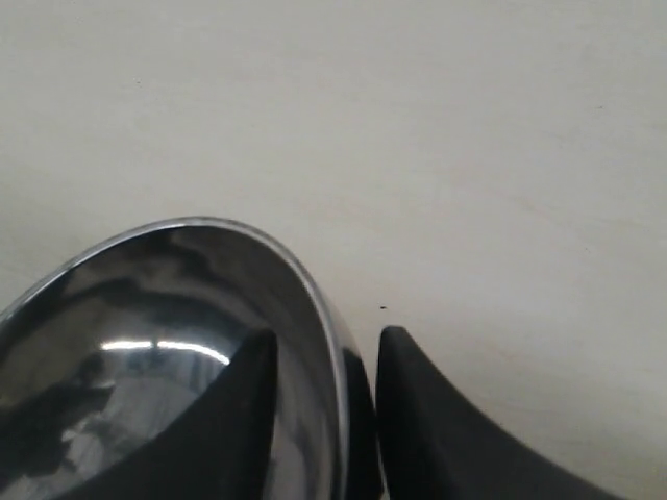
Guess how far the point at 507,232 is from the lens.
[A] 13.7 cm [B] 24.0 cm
B
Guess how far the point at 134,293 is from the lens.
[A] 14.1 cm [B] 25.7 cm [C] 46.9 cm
A
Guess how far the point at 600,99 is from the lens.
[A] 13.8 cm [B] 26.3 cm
B
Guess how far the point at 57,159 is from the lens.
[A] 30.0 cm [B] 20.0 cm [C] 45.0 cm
A
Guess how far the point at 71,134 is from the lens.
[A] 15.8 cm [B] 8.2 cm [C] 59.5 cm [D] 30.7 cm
D
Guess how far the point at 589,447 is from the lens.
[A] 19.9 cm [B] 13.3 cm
A
